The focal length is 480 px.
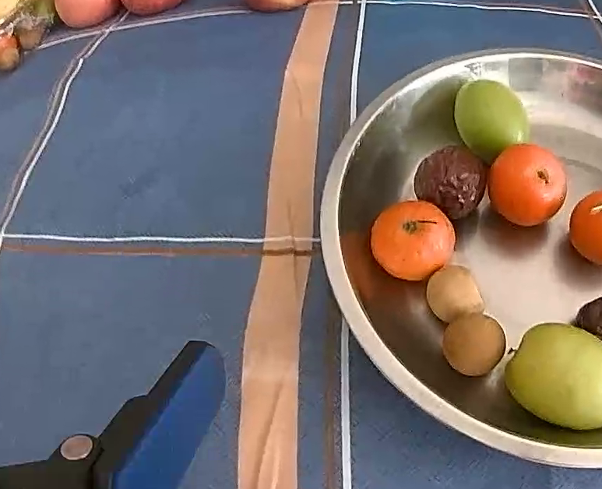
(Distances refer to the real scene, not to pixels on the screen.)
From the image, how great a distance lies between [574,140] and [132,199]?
0.840 ft

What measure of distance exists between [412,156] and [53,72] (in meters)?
0.322

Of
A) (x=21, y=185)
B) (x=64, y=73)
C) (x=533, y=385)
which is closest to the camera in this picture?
(x=533, y=385)

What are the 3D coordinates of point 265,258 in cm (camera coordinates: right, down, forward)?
(-1.7, 0.7, 23.0)

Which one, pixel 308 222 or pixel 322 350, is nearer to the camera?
pixel 322 350

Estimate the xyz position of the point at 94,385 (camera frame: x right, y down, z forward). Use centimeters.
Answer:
(-10.2, 6.7, 20.9)

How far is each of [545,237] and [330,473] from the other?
0.146 meters

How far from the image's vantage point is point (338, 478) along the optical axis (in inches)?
6.71

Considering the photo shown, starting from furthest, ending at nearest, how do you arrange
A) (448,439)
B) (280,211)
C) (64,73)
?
(64,73) > (280,211) > (448,439)

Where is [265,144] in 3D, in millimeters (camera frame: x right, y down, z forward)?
(-21, -56, 266)

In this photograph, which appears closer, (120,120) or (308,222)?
(308,222)

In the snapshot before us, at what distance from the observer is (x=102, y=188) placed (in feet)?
0.901

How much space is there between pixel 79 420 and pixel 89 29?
13.91 inches

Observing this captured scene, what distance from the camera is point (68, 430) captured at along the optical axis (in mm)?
198

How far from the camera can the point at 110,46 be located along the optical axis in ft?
1.189

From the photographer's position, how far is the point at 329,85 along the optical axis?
0.278m

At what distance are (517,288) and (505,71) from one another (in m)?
0.129

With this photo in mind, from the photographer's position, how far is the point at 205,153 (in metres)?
0.272

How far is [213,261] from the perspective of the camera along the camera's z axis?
23.4cm

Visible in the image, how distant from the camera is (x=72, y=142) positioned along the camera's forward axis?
0.304 metres

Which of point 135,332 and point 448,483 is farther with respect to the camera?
point 135,332

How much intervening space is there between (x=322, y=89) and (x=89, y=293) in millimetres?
177

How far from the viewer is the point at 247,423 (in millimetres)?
189
